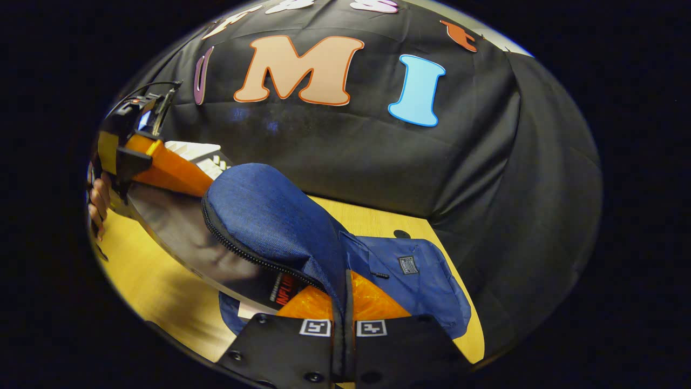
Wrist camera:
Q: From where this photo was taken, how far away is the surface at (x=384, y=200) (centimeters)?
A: 58.0 cm
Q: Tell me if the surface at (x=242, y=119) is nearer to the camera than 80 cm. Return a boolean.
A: true
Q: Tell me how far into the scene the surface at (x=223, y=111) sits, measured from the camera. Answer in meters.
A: 0.433 m
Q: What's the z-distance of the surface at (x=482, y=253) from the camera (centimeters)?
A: 59.2 cm
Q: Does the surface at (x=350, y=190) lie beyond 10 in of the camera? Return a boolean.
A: true
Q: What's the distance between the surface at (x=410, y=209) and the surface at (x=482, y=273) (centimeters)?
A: 55.6 cm
